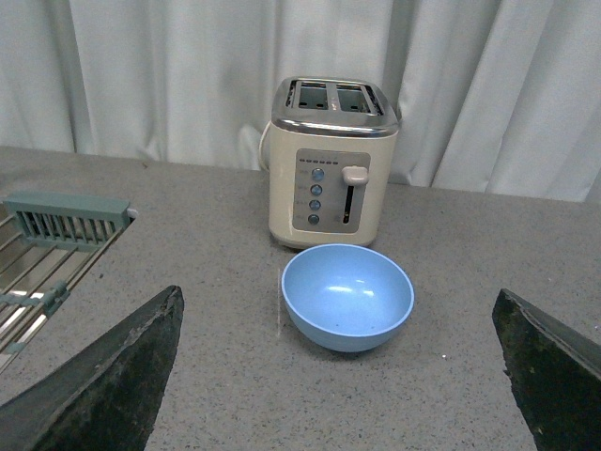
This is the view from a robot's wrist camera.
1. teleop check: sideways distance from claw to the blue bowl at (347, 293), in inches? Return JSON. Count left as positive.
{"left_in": -1.8}
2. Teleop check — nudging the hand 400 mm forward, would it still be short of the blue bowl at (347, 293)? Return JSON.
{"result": false}
